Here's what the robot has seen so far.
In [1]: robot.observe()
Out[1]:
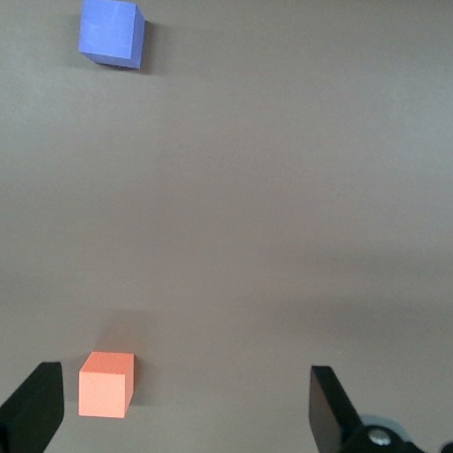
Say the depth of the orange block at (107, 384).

Roughly 21.5 inches

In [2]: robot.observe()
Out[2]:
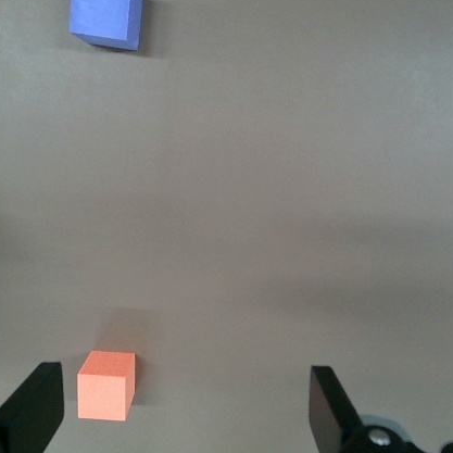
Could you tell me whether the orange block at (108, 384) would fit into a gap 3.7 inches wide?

Yep

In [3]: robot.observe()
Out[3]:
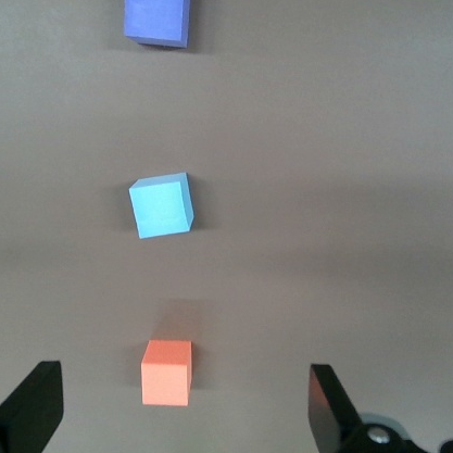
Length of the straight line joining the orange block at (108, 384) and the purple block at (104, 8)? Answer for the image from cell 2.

Roughly 17.0 inches

